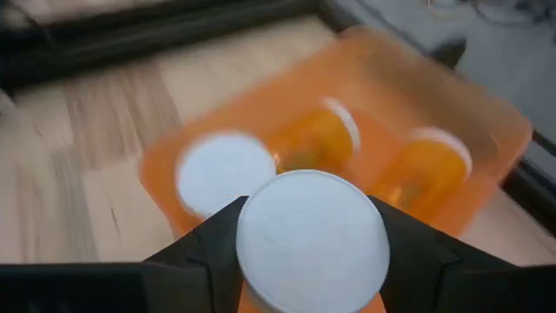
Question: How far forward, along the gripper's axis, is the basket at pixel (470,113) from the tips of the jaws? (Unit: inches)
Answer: Around 6.1 in.

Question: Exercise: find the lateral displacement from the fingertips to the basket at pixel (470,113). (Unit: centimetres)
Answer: Right 16.3 cm.

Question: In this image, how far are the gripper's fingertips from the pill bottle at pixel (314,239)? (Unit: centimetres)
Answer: Around 3.0 cm.

